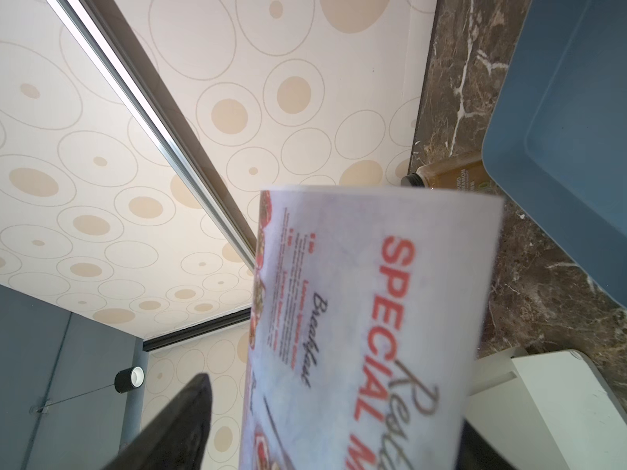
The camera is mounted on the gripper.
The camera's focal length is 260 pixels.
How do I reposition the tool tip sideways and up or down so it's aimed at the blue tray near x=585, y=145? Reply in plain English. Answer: Approximately 8.9 inches to the right and 2.0 inches up.
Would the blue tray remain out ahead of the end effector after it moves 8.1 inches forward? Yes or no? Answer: no
